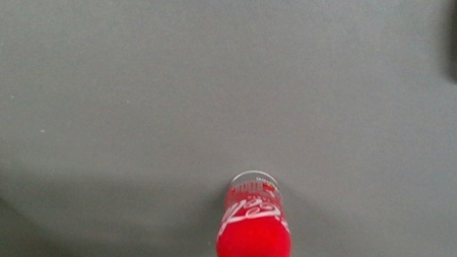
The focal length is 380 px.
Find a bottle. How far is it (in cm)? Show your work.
Pixel: (254, 235)
Opposite edges: (217, 254), (290, 254)
Size in pixels = 290 - 217 = 73 px
Actual size ≈ 4.7 cm
Depth = focal length · actual size / size in pixels = 380 · 4.7 / 73 = 24.5 cm
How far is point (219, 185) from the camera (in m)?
0.360
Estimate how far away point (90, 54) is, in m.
0.328
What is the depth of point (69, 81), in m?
0.335
